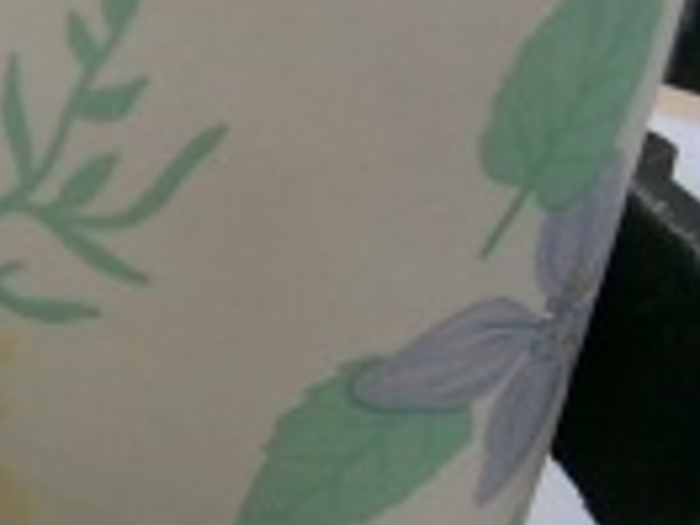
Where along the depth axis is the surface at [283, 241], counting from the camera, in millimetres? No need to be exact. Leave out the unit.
67
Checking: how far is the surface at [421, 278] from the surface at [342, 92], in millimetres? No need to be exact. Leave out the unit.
13
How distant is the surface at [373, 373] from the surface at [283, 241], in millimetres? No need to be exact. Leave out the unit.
11
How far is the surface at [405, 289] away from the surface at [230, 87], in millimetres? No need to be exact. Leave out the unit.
17
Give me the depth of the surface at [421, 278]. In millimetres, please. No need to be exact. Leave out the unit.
71
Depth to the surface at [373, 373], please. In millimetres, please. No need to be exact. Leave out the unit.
73
